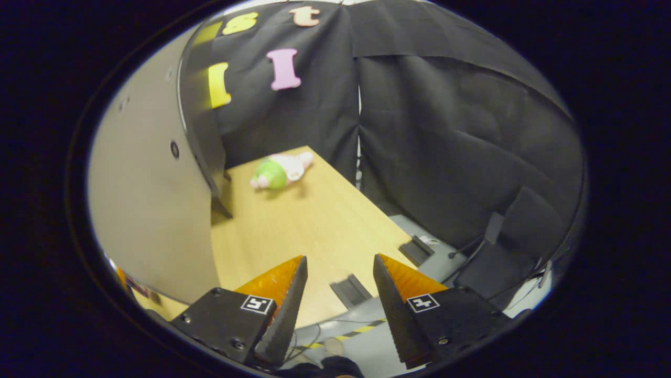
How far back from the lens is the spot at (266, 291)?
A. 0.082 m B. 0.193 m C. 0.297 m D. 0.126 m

A

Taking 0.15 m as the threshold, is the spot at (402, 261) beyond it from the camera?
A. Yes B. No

A

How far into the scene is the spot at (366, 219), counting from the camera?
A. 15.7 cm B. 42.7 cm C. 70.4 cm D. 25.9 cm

B

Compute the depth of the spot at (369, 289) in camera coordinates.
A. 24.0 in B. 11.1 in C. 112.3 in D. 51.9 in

B

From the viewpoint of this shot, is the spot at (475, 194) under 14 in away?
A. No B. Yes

A

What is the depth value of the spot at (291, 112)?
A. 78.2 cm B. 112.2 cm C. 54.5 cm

A

